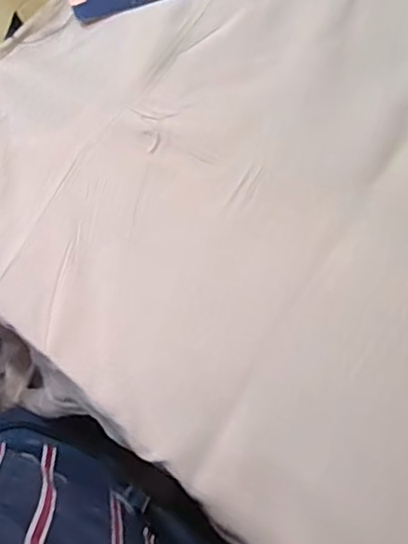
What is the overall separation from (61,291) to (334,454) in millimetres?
210

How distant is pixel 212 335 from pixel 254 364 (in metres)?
0.03

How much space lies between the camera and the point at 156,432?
421mm

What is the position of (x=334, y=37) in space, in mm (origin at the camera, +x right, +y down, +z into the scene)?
(108, -195, 477)

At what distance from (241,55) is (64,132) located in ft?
0.50

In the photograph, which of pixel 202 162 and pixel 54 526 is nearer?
pixel 54 526

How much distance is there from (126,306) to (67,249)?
59mm

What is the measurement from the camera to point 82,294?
0.43 meters

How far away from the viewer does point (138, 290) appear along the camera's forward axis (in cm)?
42.9

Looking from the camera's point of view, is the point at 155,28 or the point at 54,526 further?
the point at 155,28

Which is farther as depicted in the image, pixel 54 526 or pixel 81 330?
pixel 81 330

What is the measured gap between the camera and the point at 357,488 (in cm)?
42.7

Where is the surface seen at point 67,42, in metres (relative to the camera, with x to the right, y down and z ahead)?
(-0.111, -0.185, 0.453)

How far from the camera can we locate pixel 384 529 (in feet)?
1.39

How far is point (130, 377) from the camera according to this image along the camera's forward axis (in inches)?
16.66

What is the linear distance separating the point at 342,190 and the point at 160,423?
20.7cm

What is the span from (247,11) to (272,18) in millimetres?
21

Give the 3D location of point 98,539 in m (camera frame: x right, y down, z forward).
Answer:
(-0.057, 0.136, 0.347)

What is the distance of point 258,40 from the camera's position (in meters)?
0.46

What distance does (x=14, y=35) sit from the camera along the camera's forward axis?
17.47 inches

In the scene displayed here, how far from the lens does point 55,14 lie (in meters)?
0.45
